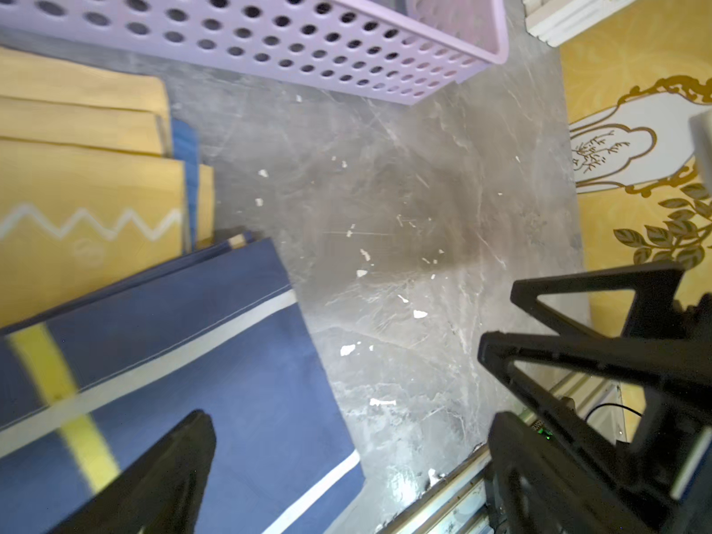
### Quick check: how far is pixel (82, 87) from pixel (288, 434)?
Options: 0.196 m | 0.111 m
0.196 m

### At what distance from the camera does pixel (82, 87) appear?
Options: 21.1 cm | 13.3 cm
13.3 cm

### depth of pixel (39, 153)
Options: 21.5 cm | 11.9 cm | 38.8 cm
11.9 cm

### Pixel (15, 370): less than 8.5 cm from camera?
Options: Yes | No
No

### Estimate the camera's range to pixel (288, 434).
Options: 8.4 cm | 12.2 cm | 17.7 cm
17.7 cm

